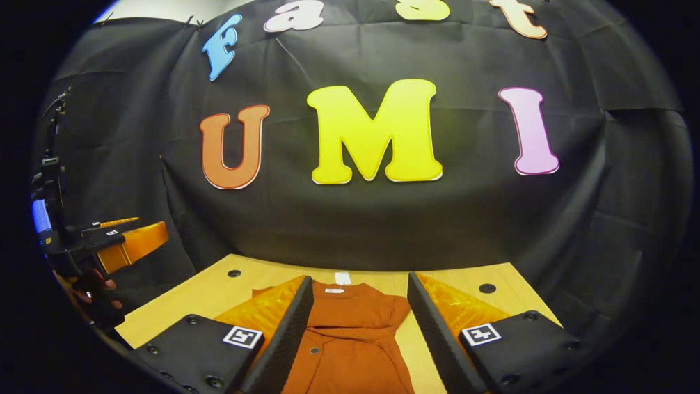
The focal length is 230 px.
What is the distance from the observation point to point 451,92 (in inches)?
20.35

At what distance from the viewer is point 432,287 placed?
0.122 m

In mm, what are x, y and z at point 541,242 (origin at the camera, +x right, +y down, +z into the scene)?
(670, 199, 557)

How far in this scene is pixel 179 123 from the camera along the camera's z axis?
0.617m

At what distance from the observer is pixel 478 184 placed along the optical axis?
1.783ft

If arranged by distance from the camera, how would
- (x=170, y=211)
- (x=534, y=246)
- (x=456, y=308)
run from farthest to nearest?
1. (x=170, y=211)
2. (x=534, y=246)
3. (x=456, y=308)

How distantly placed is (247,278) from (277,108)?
63.9 cm

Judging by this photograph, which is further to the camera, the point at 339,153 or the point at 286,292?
the point at 339,153

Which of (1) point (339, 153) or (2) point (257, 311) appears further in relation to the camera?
(1) point (339, 153)

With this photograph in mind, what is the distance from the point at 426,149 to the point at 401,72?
27.0cm

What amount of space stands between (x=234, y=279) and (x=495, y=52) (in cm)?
124.8

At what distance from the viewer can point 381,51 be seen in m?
0.542

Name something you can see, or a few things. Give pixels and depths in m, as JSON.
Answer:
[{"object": "black cloth wall", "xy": [400, 220], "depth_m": 0.617}, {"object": "white tag", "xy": [342, 278], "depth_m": 0.685}, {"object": "light wooden table", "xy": [213, 289], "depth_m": 0.569}, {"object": "rust-orange garment", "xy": [348, 345], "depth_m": 0.373}]

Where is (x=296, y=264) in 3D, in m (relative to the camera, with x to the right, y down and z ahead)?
(-0.199, 0.284, 0.770)

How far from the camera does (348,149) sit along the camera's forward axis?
59.6cm

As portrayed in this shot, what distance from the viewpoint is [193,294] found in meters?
0.525

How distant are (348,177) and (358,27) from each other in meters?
0.585

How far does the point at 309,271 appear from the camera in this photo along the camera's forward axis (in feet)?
2.398
